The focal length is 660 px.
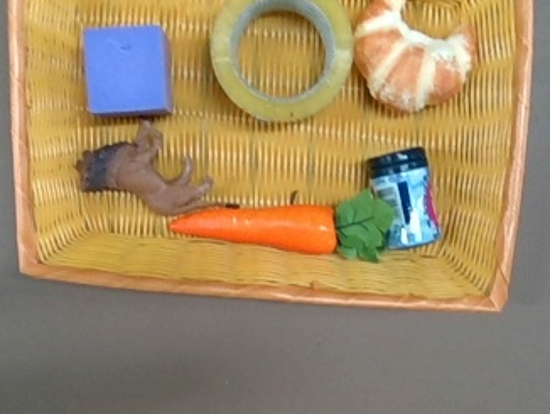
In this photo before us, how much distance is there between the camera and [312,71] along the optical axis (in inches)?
22.59

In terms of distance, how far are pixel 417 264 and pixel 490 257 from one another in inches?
2.48

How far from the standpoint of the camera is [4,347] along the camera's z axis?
57.9 cm

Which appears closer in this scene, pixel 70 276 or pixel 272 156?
pixel 70 276

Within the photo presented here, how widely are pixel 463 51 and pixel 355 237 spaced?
0.553 feet

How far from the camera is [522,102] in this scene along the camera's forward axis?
515 millimetres

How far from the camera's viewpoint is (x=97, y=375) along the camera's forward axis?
0.580 metres

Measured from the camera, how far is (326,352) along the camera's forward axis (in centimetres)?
58.1

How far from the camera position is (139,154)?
551 mm

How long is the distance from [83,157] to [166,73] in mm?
109

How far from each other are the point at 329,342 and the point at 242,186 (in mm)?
159

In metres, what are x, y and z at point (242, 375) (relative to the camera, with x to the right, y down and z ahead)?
(-0.030, 0.154, 0.581)

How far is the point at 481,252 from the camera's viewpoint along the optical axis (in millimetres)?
536

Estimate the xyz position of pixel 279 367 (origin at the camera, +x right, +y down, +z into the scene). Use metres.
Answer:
(0.004, 0.146, 0.581)

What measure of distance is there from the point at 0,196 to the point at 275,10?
288 millimetres

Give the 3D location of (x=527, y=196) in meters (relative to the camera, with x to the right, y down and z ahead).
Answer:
(0.221, -0.008, 0.579)

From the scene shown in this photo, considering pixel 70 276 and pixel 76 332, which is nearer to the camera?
pixel 70 276

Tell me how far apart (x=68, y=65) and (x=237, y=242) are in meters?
0.200

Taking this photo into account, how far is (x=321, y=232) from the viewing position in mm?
543

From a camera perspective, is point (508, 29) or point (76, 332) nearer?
point (508, 29)

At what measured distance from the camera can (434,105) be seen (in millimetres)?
570
